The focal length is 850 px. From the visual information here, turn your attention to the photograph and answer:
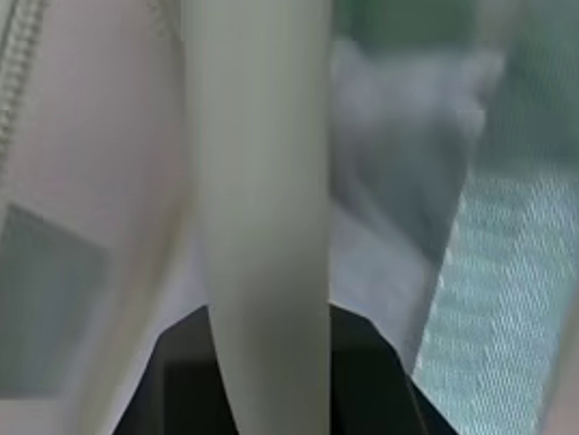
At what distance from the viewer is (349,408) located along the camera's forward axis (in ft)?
0.222

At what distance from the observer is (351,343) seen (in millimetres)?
74

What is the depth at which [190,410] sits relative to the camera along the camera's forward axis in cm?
6.5

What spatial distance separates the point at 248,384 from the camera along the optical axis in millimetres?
62

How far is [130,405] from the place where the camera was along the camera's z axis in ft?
0.214
